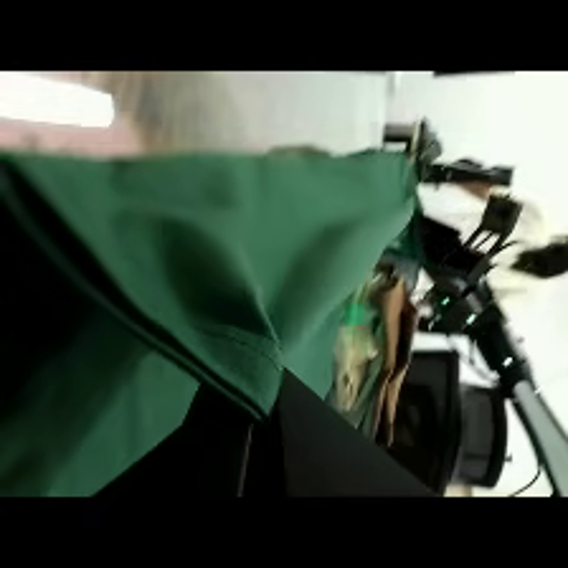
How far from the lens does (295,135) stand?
55.3 cm

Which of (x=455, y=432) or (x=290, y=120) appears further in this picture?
(x=455, y=432)

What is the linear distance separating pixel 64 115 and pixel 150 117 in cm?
6.9

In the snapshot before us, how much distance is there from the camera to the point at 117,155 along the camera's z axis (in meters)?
0.26

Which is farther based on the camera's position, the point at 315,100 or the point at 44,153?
the point at 315,100

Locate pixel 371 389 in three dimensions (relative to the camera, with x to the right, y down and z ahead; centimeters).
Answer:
(19.3, 17.3, 110.0)

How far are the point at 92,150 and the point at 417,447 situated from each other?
1.73 meters

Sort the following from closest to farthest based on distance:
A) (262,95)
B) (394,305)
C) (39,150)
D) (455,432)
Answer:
(39,150) < (262,95) < (394,305) < (455,432)

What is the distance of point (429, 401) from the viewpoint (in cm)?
184.2

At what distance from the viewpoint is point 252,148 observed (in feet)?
1.44

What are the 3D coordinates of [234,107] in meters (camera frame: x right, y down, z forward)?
(-0.020, -0.121, 0.394)

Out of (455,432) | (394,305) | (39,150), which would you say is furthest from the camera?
(455,432)

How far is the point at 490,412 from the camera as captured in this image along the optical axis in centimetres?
180.5

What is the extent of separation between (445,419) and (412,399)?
119 millimetres

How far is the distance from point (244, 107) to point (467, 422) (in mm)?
1631

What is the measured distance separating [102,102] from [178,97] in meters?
0.07

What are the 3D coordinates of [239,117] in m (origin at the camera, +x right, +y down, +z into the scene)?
(-0.017, -0.117, 0.405)

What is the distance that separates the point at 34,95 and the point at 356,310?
86.3cm

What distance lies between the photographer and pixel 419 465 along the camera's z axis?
1782 mm

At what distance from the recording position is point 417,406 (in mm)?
1854

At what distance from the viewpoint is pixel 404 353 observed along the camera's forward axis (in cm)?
109.0

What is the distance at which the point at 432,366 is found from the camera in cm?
188.1

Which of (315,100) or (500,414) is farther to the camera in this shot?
(500,414)
